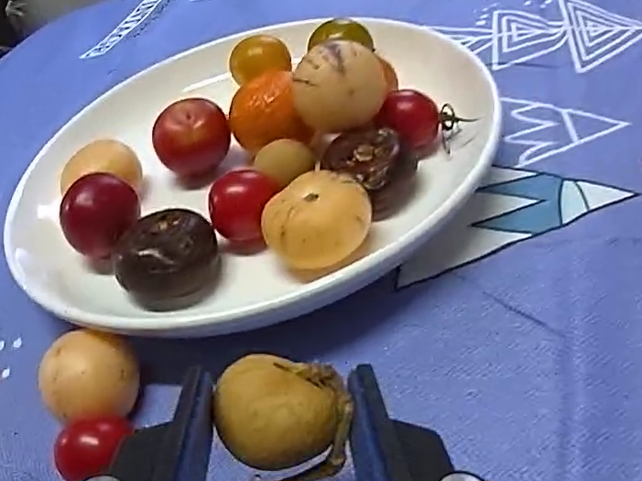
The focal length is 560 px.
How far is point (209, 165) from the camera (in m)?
0.283
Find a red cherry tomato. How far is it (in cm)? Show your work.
Location: (190, 132)
Edge pixels: (164, 164), (219, 108)
Size in pixels = √((219 - 164)² + (164 - 108)²) = 78 px
Physical size ≈ 4.0 cm
Depth = focal length × physical size / size in pixels = 560 × 4.0 / 78 = 28.7 cm
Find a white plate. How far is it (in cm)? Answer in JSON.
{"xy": [63, 277], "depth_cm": 24.8}
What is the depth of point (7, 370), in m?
0.239
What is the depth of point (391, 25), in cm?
31.8
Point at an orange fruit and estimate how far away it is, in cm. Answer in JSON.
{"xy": [262, 107], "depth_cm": 26.4}
